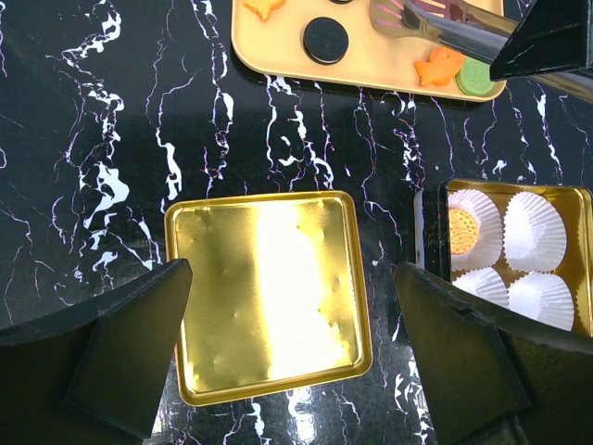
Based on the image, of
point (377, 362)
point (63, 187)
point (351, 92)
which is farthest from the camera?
point (351, 92)

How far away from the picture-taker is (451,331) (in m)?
0.10

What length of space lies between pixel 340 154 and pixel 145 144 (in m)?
0.18

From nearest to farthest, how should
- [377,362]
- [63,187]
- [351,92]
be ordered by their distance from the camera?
[63,187] < [377,362] < [351,92]

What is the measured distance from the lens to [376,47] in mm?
384

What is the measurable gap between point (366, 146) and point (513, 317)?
11.97 inches

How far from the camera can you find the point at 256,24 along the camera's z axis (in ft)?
1.17

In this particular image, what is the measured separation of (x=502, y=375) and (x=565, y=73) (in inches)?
10.26

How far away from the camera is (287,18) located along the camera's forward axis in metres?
0.36

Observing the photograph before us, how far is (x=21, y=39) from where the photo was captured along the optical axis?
1.021 ft

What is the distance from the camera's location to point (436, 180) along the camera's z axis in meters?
0.39

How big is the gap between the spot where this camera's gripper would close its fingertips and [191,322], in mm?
200

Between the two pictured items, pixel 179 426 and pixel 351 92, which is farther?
pixel 351 92

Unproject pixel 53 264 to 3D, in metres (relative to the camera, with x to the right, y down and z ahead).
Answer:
(-0.204, 0.032, 0.298)

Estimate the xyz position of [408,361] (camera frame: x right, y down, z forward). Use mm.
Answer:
(110, 135, 359)

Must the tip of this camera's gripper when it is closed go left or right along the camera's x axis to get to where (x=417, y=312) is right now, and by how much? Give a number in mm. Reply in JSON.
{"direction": "right", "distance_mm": 44}

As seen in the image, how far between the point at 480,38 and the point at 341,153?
151mm

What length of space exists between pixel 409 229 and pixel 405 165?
0.07 metres

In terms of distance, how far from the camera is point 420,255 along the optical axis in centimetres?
36.4

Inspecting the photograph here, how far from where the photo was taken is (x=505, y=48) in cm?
26.1

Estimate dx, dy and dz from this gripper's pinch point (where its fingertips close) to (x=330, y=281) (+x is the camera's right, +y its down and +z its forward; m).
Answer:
(0.033, 0.034, 0.199)

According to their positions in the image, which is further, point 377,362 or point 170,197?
point 377,362

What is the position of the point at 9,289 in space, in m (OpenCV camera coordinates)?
(-0.233, 0.052, 0.289)

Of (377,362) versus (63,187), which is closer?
(63,187)

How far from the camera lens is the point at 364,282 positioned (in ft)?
1.17

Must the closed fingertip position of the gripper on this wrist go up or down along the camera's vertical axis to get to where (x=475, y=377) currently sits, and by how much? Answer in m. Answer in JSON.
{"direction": "down", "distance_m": 0.017}

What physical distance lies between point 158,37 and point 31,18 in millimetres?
106
